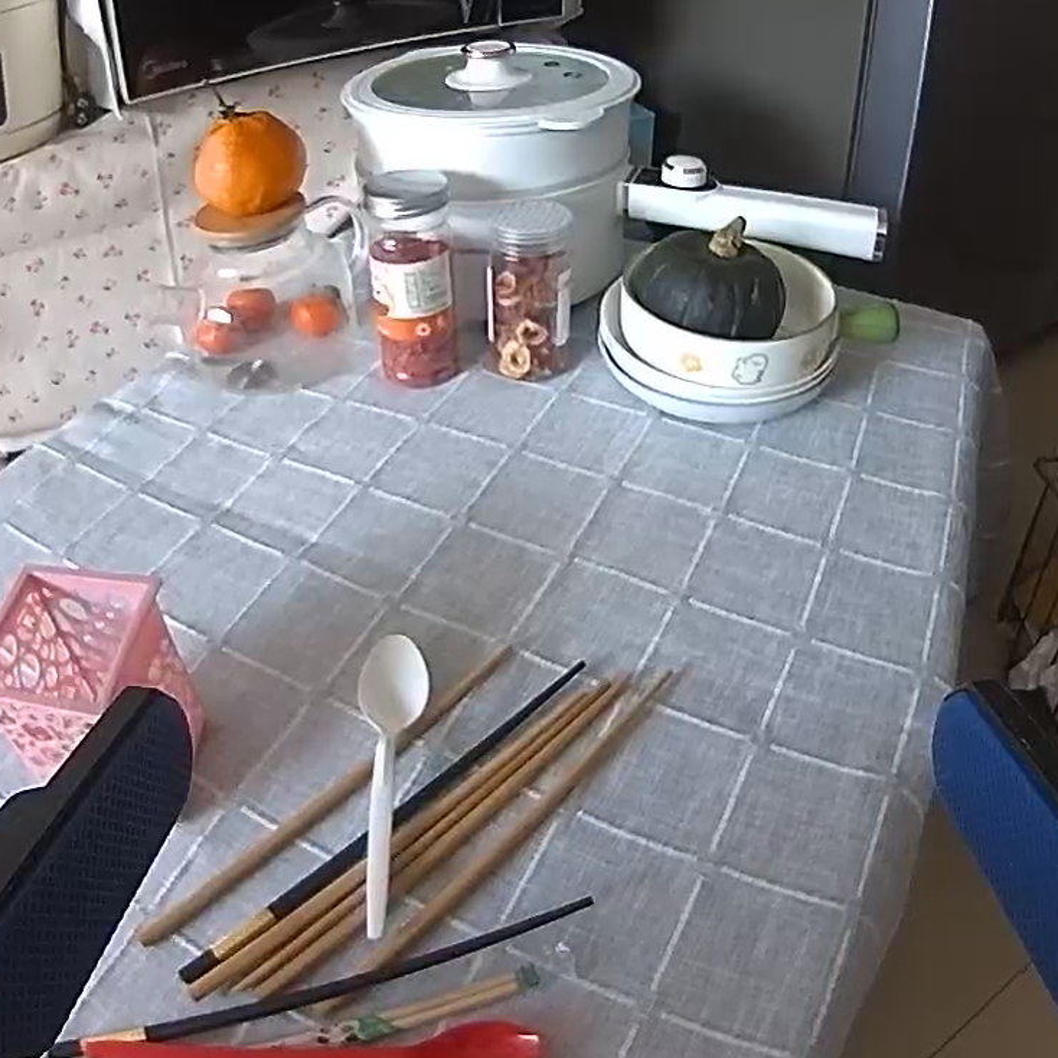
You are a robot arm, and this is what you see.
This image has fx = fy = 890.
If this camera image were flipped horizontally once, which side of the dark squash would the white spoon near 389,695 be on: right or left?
right
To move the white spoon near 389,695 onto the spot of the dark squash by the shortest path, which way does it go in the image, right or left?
right
